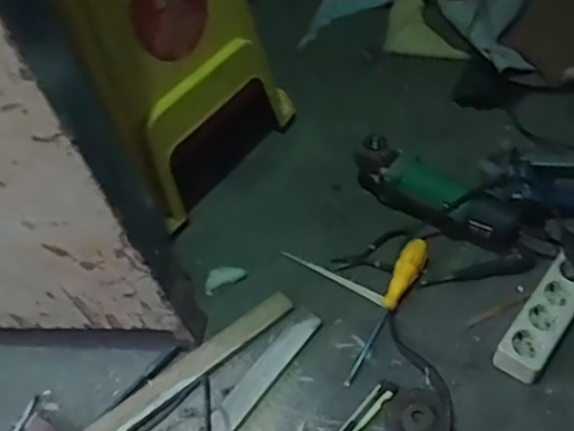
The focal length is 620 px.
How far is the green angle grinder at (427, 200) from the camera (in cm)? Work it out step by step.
Edges: (354, 154), (515, 242)
Actual size ≈ 25.9 cm
Apparent size = √((515 - 354)² + (242 - 154)²) = 183 px
Depth = focal length × actual size / apparent size = 620 × 25.9 / 183 = 87.7 cm
